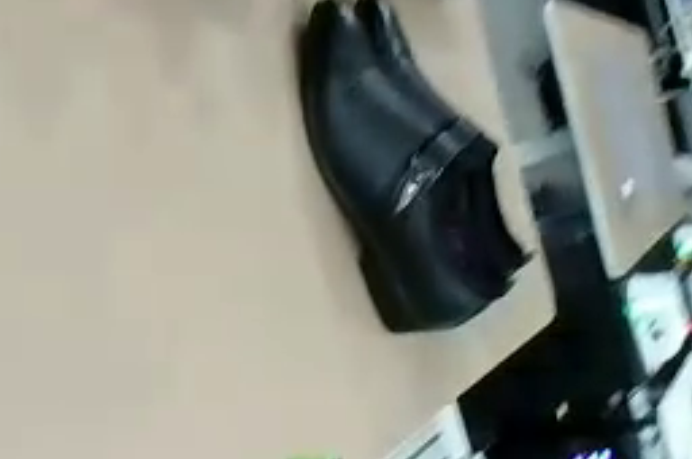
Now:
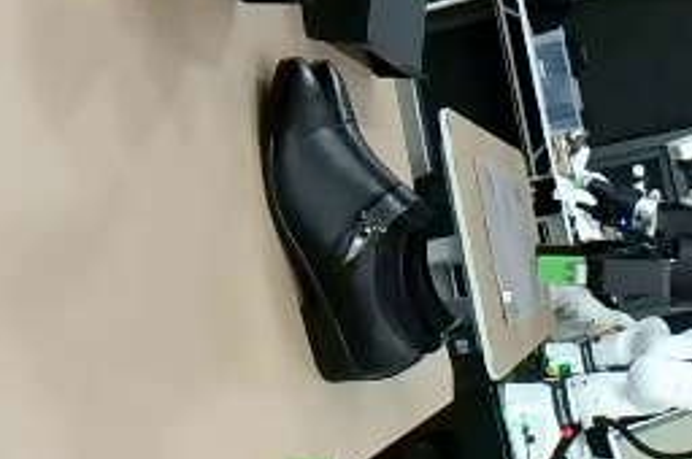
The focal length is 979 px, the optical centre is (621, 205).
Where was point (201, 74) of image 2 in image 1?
[220, 37]
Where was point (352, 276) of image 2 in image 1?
[405, 227]
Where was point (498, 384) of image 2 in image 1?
[619, 282]
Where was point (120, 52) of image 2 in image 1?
[112, 36]
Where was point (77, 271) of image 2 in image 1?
[72, 285]
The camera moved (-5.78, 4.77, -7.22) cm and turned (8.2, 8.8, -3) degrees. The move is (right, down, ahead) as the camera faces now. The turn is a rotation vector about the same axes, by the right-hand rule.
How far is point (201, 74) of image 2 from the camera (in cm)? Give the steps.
Match in image 1: (220, 37)
Lens distortion: too large to triangulate
Estimated depth ≈ 64.6 cm
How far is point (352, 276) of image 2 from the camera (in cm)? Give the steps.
Match in image 1: (405, 227)
Lens distortion: too large to triangulate
Estimated depth ≈ 74.3 cm
